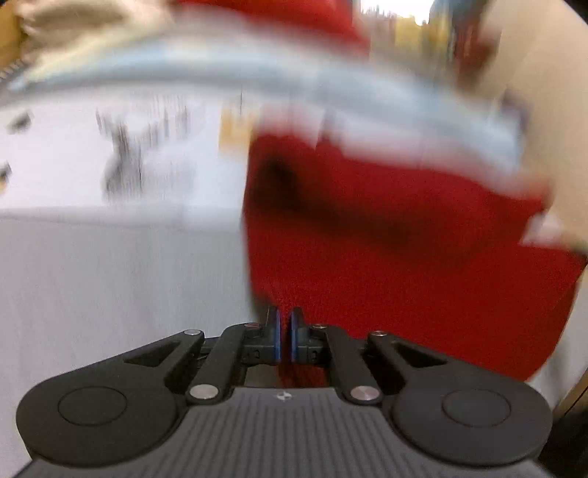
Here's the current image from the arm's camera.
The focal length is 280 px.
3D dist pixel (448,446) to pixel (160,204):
32.9 cm.
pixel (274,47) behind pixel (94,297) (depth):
39.9 cm.
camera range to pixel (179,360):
7.2 cm.
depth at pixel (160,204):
29.7 cm.
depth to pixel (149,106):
40.8 cm.
